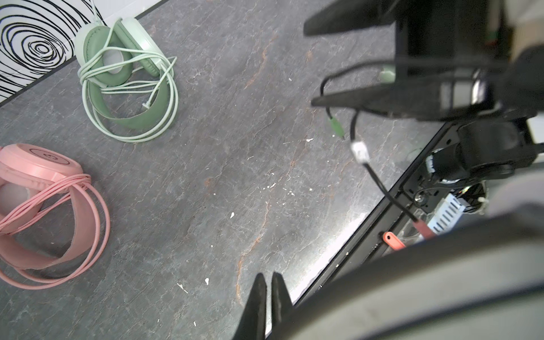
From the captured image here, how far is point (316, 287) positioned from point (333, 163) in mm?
228

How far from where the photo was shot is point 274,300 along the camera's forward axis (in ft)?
0.245

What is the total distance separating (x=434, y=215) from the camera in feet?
1.248

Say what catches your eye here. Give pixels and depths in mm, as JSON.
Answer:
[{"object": "black plug lead", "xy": [380, 182], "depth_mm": 400}]

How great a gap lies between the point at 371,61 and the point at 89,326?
0.772 m

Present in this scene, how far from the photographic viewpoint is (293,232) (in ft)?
1.219

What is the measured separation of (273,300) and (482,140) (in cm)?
40.0

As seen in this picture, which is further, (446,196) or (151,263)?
(446,196)

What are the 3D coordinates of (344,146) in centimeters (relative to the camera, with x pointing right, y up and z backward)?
(16.3, 5.4, -41.8)

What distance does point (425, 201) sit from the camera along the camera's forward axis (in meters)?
0.384

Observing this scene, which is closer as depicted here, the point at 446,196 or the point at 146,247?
the point at 146,247

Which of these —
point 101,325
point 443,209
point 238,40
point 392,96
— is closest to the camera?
point 392,96

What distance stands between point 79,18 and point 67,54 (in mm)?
88

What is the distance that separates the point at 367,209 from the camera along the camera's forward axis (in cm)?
38.6

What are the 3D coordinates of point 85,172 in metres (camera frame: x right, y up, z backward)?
(-0.378, 0.001, -0.389)

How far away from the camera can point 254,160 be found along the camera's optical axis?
15.95 inches

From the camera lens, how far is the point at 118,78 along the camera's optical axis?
1.343 ft

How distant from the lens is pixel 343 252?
14.37 inches
